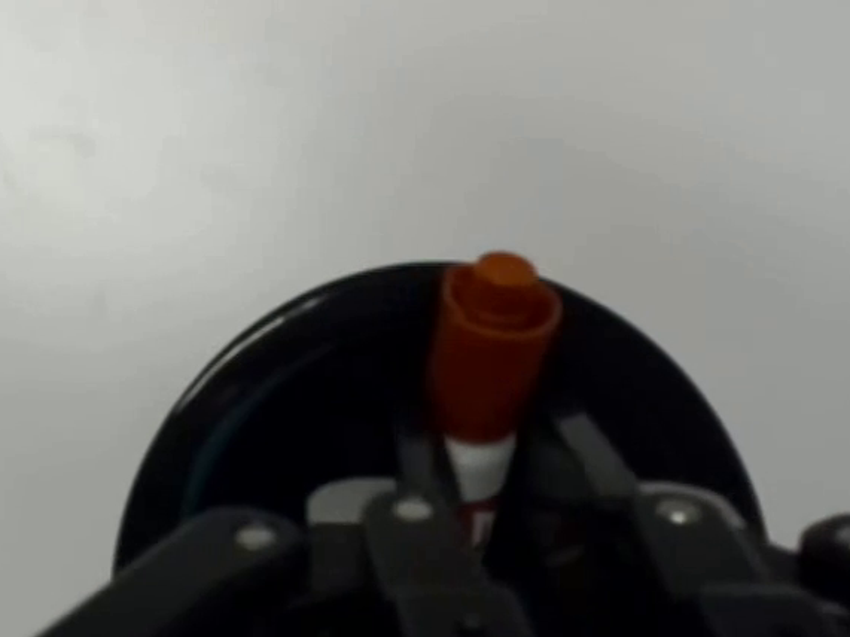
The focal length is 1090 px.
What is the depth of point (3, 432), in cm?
25.1
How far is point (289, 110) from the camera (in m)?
0.271
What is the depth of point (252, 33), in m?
0.273
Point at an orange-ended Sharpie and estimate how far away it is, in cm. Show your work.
Pixel: (490, 377)
Opposite edges: (425, 374), (525, 409)
Apparent size = sqrt((525 - 425)^2 + (409 - 374)^2) = 106 px
Physical size ≈ 1.5 cm
Depth = focal length * physical size / apparent size = 1090 * 1.5 / 106 = 15.4 cm
